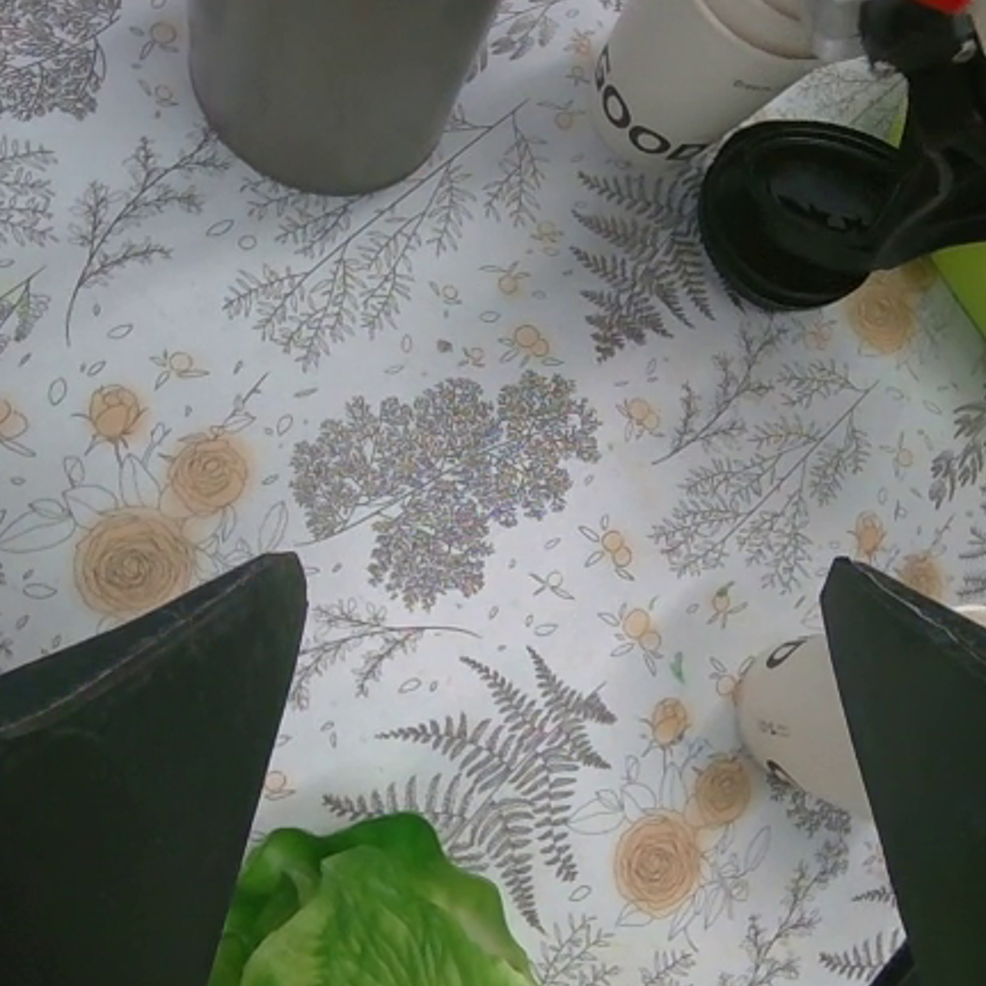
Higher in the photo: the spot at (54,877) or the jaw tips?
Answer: The jaw tips
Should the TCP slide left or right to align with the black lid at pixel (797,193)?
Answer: Right
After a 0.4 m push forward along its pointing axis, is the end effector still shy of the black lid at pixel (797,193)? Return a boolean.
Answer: False
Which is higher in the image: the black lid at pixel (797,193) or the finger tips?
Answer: The black lid at pixel (797,193)
